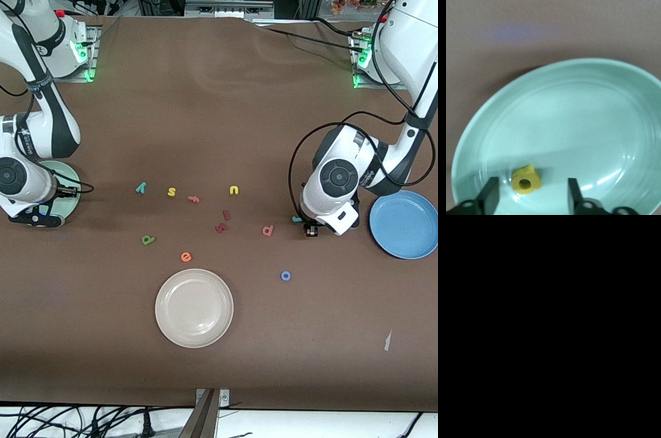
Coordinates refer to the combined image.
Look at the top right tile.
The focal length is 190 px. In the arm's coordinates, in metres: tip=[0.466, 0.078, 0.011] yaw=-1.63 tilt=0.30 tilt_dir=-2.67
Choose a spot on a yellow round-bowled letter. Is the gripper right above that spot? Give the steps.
Yellow round-bowled letter: pixel (526, 179)
Going straight down, the gripper lands at: (533, 182)
Error right in the picture ≈ -0.006 m
Error up in the picture ≈ 0.000 m
Picture right, in the arm's axes = (cos(yaw), sin(yaw)) = (cos(-1.63), sin(-1.63)) = (-0.059, -0.998)
Picture up, in the arm's axes = (-sin(yaw), cos(yaw)) = (0.998, -0.059)
Move = error right * picture right + error up * picture up = -0.006 * (-0.059, -0.998) + 0.000 * (0.998, -0.059) = (0.000, 0.006) m
Goal = tip + move = (0.466, 0.078) + (0.000, 0.006) = (0.466, 0.084) m
Length of the move = sqrt(0.000^2 + 0.006^2) = 0.006 m
Lined up (within 0.02 m)? 0.006 < 0.02, so yes
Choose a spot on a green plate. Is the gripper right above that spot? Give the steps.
Green plate: pixel (609, 123)
Going straight down, the gripper lands at: (533, 182)
Error right in the picture ≈ 0.068 m
Error up in the picture ≈ 0.051 m
Picture right, in the arm's axes = (cos(yaw), sin(yaw)) = (cos(-1.63), sin(-1.63)) = (-0.059, -0.998)
Picture up, in the arm's axes = (-sin(yaw), cos(yaw)) = (0.998, -0.059)
Move = error right * picture right + error up * picture up = 0.068 * (-0.059, -0.998) + 0.051 * (0.998, -0.059) = (0.047, -0.071) m
Goal = tip + move = (0.466, 0.078) + (0.047, -0.071) = (0.513, 0.007) m
Length of the move = sqrt(0.047^2 + (-0.071)^2) = 0.085 m
Lined up (within 0.02 m)? 0.085 >= 0.02, so no
